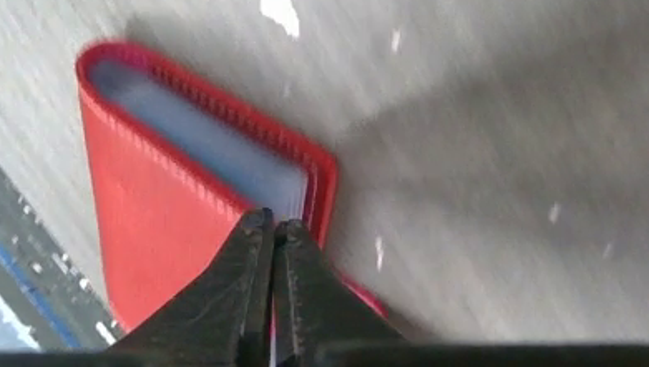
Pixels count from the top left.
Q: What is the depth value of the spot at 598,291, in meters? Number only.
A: 0.146
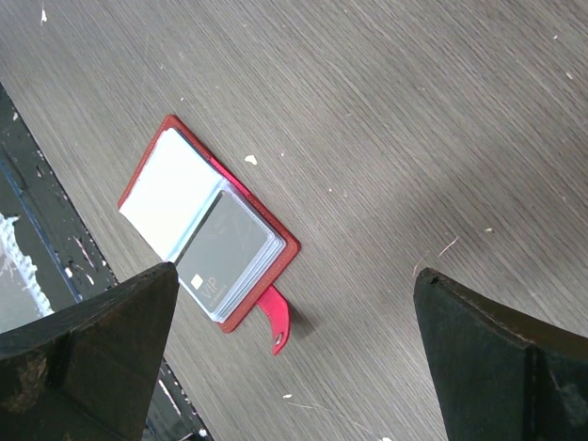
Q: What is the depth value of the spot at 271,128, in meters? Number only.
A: 0.297
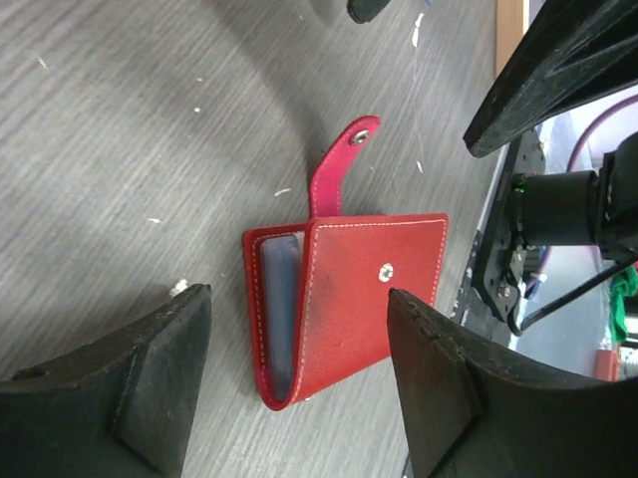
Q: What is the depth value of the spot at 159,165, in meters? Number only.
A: 0.147
